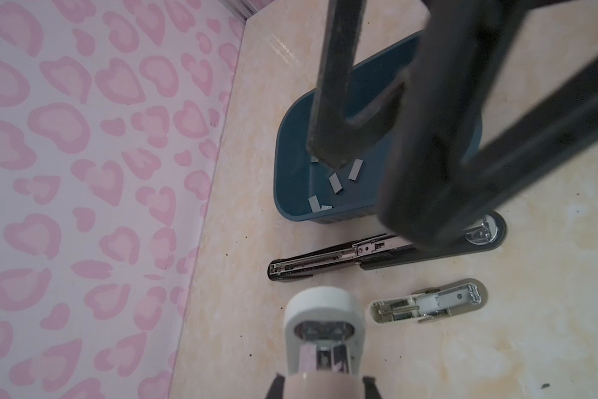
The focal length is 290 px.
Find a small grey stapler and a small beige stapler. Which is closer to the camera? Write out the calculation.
Small grey stapler: at (430, 303), depth ≈ 27.5 cm
Small beige stapler: at (325, 327), depth ≈ 8.9 cm
Depths: 8.9 < 27.5
Closer to the camera: small beige stapler
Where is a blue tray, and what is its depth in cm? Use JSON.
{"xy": [289, 183], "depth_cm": 39.9}
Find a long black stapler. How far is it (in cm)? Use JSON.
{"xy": [366, 255], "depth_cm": 32.0}
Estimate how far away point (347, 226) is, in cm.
37.9
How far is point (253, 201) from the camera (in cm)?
51.2
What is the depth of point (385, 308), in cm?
26.8
